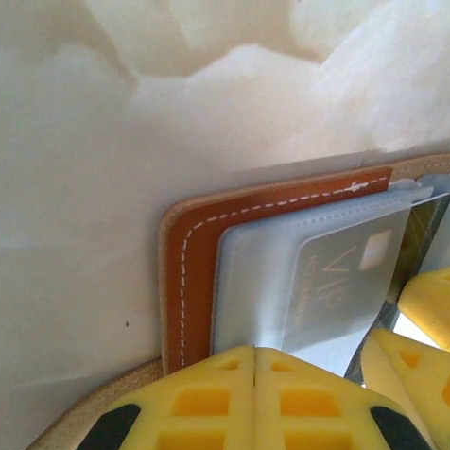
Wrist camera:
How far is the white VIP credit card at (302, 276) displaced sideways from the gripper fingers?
Maybe 0.011 m right.
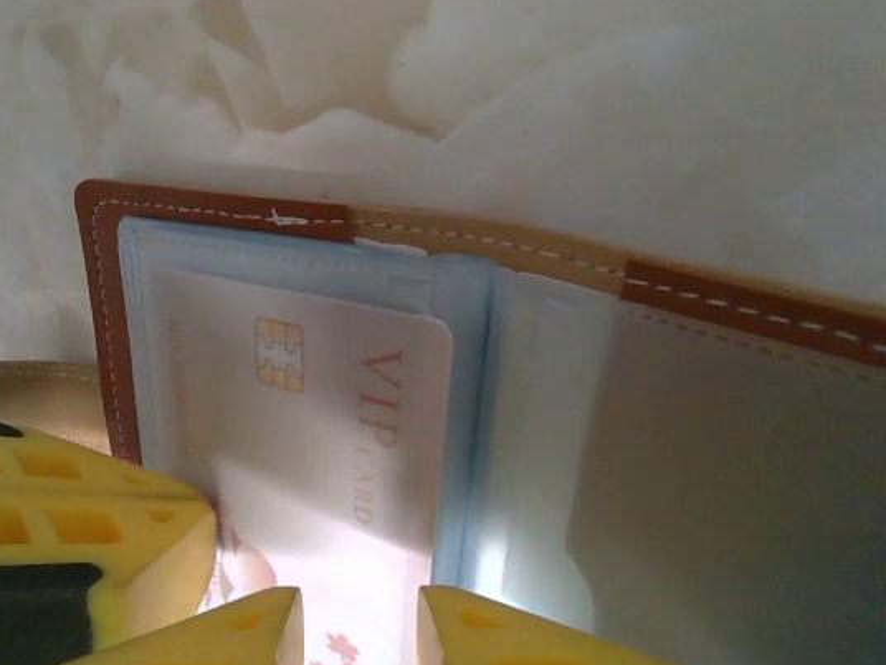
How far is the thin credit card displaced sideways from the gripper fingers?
Maybe 0.008 m left.
